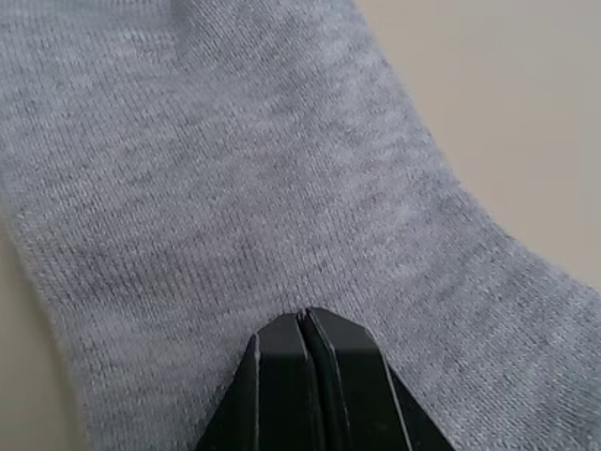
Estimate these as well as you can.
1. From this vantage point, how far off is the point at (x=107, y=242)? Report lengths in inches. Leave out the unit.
3.7
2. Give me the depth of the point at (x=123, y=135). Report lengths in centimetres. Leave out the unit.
10.5
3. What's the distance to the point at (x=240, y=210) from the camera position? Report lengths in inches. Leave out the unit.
4.0
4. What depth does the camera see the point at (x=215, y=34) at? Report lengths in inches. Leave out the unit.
4.7
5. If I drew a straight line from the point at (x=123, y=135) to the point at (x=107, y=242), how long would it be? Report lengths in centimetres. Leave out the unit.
2.2
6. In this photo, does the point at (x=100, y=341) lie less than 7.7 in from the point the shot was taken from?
yes
